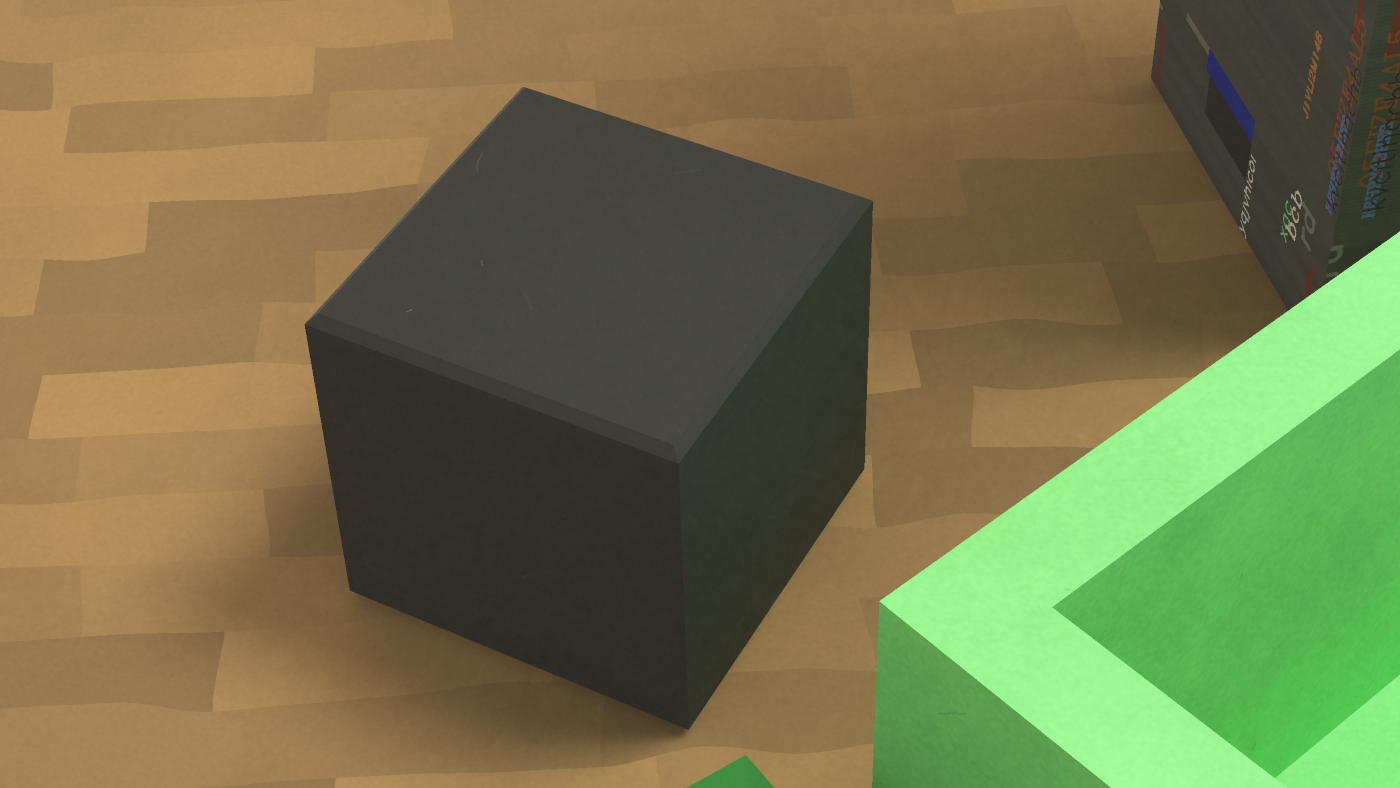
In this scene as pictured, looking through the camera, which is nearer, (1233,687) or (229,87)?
(1233,687)

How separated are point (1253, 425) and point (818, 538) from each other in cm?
10.2

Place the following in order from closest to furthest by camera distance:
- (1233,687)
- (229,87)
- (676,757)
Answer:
(1233,687)
(676,757)
(229,87)

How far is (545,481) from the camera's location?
0.34 m

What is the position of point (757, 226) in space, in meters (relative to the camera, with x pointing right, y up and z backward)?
(0.007, 0.022, -0.350)

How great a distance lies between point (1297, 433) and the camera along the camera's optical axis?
294 millimetres

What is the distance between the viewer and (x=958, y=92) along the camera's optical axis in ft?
1.49

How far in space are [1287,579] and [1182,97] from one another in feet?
0.48

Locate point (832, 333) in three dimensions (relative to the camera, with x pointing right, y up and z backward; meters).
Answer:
(0.018, 0.008, -0.358)

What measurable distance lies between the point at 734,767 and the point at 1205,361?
14.4cm

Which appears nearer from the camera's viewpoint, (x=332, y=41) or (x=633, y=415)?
(x=633, y=415)

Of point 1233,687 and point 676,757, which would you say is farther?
point 676,757

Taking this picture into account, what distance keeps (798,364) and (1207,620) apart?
70mm

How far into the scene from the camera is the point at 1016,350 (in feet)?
1.35

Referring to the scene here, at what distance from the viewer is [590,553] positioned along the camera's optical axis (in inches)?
13.51

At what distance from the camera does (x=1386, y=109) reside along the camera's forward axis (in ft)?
1.24

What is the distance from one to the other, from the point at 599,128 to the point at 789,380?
1.79 inches

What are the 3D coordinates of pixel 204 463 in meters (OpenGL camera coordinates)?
(-0.073, -0.010, -0.397)

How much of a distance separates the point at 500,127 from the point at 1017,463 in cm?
9.1

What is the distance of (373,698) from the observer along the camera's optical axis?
0.36 meters

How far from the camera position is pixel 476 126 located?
0.45 m

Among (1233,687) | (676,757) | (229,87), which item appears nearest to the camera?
(1233,687)

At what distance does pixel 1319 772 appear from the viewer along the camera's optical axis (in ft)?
1.15
